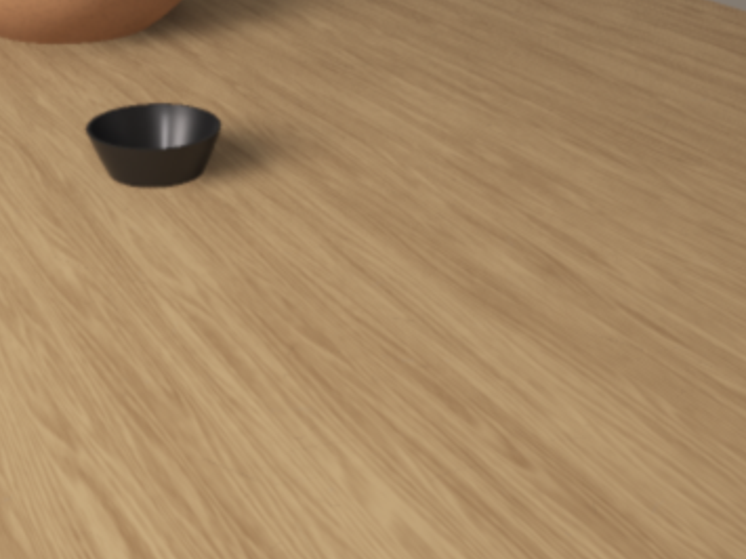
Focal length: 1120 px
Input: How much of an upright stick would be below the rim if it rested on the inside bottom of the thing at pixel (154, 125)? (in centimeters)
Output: 2.7
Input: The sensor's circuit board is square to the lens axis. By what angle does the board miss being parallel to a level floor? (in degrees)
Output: 62
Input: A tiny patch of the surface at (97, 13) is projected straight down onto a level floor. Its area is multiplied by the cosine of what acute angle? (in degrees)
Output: 53
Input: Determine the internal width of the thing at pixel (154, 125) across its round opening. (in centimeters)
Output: 7.8
